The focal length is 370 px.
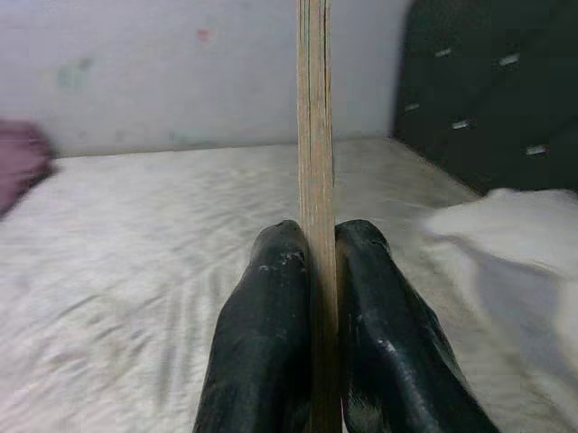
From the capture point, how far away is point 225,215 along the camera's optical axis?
916 millimetres

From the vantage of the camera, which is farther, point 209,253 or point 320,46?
point 209,253

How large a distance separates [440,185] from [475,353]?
1.975ft

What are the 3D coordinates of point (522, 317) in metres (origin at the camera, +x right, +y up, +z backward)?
(0.314, -0.138, -0.494)

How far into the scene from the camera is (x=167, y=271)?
2.369 ft

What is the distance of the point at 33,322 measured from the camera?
60.8 cm

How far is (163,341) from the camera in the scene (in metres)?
0.570

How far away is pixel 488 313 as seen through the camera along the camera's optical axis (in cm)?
55.9

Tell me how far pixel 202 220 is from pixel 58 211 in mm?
394

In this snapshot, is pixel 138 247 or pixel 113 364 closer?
pixel 113 364

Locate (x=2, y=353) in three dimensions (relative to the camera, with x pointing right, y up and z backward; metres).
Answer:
(-0.440, -0.207, -0.555)

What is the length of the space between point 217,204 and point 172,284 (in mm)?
325

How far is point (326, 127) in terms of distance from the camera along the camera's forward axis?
0.097 m

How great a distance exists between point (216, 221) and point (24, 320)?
0.418 metres

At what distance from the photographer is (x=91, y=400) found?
0.483 meters

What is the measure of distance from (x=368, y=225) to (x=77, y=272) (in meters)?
0.784

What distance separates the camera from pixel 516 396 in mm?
491

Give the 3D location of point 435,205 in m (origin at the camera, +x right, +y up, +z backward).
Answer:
(0.375, 0.030, -0.948)

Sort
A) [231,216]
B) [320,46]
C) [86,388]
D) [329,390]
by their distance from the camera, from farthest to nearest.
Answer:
[231,216] > [86,388] > [320,46] > [329,390]

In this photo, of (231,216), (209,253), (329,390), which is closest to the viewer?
(329,390)

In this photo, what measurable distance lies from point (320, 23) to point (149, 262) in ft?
2.395

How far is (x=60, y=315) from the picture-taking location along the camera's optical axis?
0.621m
